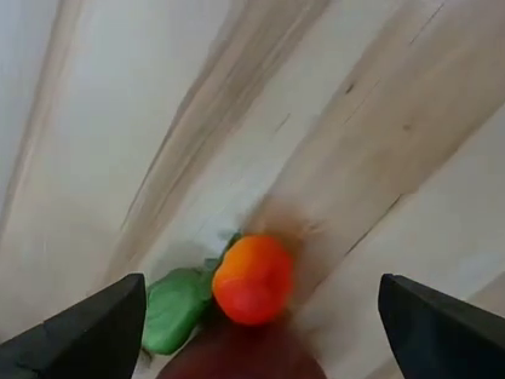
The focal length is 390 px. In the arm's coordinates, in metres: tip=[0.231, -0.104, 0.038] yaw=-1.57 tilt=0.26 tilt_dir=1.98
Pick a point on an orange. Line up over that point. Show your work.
Orange: at (253, 276)
Where the gripper would land: (286, 215)
Offset right in the picture ~ -0.008 m
Offset up in the picture ~ -0.013 m
Picture right, in the arm's axes = (cos(yaw), sin(yaw)) = (cos(-1.57), sin(-1.57)) = (0.001, -1.000)
Picture up, in the arm's axes = (-sin(yaw), cos(yaw)) = (1.000, 0.001)
Move = offset right * picture right + offset up * picture up = -0.008 * (0.001, -1.000) + (-0.013) * (1.000, 0.001) = (-0.013, 0.008) m
New position = tip + move = (0.231, -0.104) + (-0.013, 0.008) = (0.218, -0.096) m
Length of the move = sqrt((-0.013)**2 + 0.008**2) = 0.015 m
Lined up before the move (within 0.02 m)? 0.015 < 0.02, so yes
